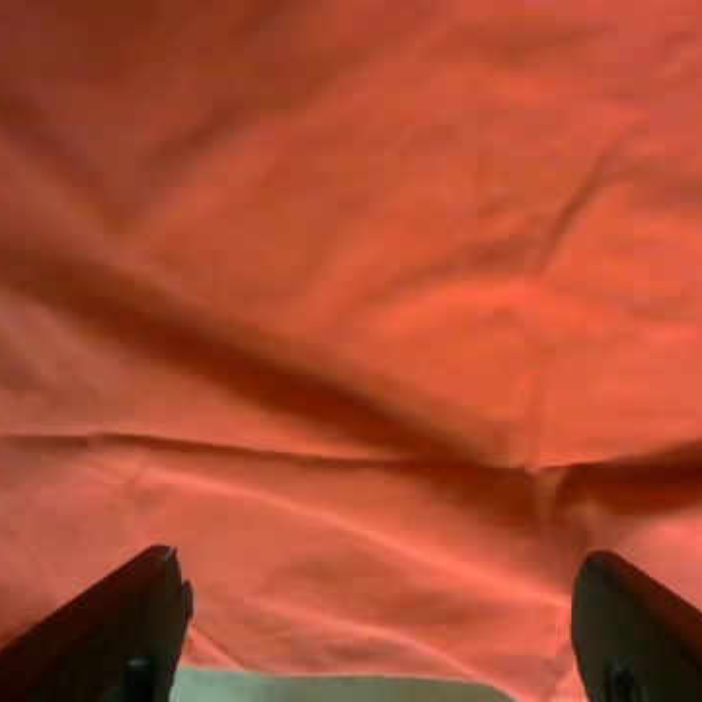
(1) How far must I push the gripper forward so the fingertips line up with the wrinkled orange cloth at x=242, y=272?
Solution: 5.4 inches
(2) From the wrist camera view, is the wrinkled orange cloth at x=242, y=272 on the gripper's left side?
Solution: Yes
